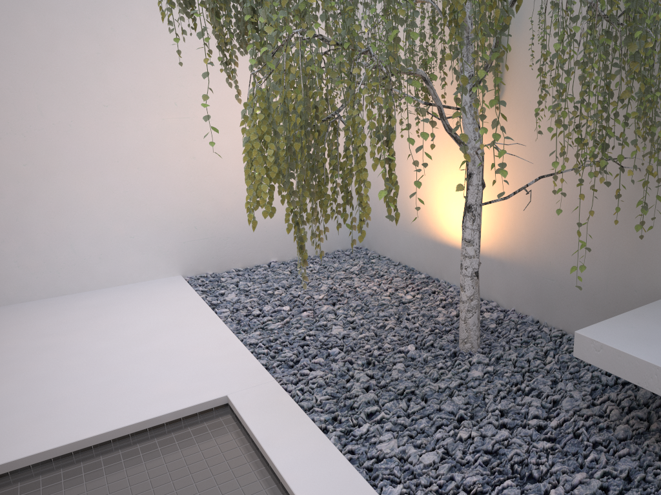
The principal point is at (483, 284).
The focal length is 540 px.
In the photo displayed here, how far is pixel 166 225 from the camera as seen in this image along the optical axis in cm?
393

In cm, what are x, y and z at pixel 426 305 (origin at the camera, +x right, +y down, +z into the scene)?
(-36, 14, 349)

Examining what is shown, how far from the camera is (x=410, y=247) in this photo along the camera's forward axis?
14.0 ft

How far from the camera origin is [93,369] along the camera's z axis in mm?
2618

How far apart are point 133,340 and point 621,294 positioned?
2601 mm

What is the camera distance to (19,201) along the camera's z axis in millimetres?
3389

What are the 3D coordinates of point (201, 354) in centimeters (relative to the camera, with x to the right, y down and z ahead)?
(-143, 36, 277)

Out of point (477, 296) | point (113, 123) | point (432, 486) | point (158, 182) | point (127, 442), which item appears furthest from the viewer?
point (158, 182)

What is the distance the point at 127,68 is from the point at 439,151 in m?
2.11

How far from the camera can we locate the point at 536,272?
3.16 m

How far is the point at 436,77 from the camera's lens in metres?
2.93

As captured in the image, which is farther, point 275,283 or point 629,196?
point 275,283

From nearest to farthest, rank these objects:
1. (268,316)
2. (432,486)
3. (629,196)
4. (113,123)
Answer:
(432,486), (629,196), (268,316), (113,123)

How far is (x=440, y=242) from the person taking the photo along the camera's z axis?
12.8 ft

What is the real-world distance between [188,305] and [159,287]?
1.78 ft

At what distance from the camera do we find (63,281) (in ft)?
11.9

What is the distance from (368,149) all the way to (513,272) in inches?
76.4

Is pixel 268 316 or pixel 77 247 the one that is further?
pixel 77 247

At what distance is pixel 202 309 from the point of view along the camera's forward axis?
3.38 metres

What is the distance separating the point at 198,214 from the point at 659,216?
333cm

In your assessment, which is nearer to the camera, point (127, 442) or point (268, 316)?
point (127, 442)

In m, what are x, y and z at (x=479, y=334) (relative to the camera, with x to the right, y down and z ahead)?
(-0.02, 0.26, 2.84)

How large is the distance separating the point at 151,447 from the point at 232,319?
51.4 inches
